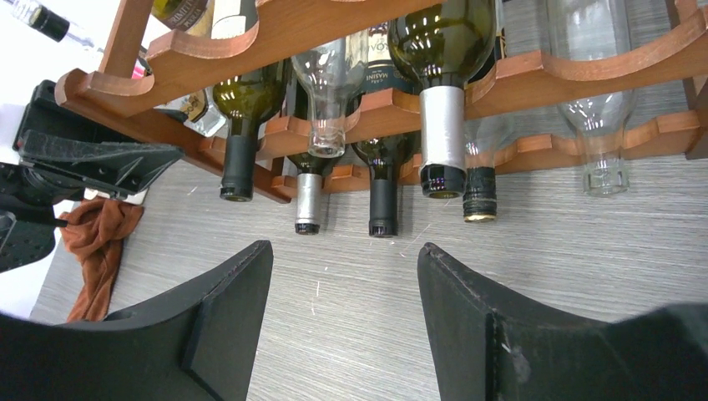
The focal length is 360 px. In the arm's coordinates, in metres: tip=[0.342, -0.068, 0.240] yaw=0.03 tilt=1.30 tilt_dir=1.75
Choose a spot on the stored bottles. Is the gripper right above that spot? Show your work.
Stored bottles: at (442, 92)
Where the gripper would land: (460, 305)
Error right in the picture ≈ 0.038 m (as if seen from straight overhead; perspective puts the point's pixel left of the landing spot)
Error up in the picture ≈ 0.109 m
Picture right, in the arm's axes = (cos(yaw), sin(yaw)) = (cos(0.03), sin(0.03)) = (1.000, 0.030)
Picture up, in the arm's axes = (-sin(yaw), cos(yaw)) = (-0.030, 1.000)
Move = error right × picture right + error up × picture up = 0.038 × (1.000, 0.030) + 0.109 × (-0.030, 1.000) = (0.035, 0.110) m
Goal = tip + move = (0.342, -0.068) + (0.035, 0.110) = (0.377, 0.042) m
Distance to move = √(0.035² + 0.110²) = 0.115 m
Lined up (within 0.02 m)? 0.115 ≥ 0.02, so no
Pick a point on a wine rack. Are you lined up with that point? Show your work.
Wine rack: at (200, 63)
Where the gripper would land: (460, 305)
Error right in the picture ≈ -0.097 m
Error up in the picture ≈ 0.132 m
Picture right, in the arm's axes = (cos(yaw), sin(yaw)) = (cos(0.03), sin(0.03)) = (1.000, 0.030)
Picture up, in the arm's axes = (-sin(yaw), cos(yaw)) = (-0.030, 1.000)
Move = error right × picture right + error up × picture up = -0.097 × (1.000, 0.030) + 0.132 × (-0.030, 1.000) = (-0.101, 0.129) m
Goal = tip + move = (0.342, -0.068) + (-0.101, 0.129) = (0.241, 0.061) m
Distance to move = √((-0.101)² + 0.129²) = 0.164 m
Lined up (within 0.02 m)? 0.164 ≥ 0.02, so no
